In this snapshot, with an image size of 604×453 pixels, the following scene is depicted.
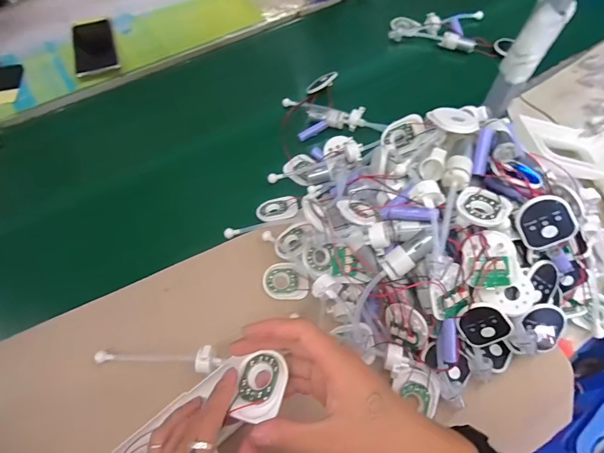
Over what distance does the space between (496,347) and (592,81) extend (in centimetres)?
55.0

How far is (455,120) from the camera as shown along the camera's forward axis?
1.399 ft

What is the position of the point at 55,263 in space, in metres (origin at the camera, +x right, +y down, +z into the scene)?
(-0.557, 0.083, 0.856)

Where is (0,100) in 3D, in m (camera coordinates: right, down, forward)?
(-0.496, -0.207, 0.623)

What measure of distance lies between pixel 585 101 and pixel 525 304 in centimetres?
47.3

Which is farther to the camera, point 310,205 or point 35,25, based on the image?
point 35,25

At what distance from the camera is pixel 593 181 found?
0.558 metres

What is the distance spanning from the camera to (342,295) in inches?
18.15

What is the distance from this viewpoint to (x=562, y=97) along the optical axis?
66.6cm

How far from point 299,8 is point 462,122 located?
0.540 meters

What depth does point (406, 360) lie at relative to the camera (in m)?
0.415

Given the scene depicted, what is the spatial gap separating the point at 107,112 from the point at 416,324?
0.675m

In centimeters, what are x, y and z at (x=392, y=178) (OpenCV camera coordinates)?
(10.5, -5.7, 44.4)

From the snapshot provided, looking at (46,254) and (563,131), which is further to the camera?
(46,254)

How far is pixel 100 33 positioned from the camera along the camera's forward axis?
2.393 ft

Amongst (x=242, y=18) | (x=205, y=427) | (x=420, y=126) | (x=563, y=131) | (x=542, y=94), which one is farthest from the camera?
(x=242, y=18)

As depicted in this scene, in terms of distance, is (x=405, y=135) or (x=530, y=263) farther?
(x=405, y=135)

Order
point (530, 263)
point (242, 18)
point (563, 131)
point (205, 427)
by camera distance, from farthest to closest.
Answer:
point (242, 18)
point (563, 131)
point (530, 263)
point (205, 427)

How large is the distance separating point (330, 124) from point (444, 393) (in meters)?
0.420

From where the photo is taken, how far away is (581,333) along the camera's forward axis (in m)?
0.462

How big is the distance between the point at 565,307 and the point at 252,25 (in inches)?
28.88

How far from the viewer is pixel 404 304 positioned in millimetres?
403

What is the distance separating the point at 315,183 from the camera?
22.23 inches
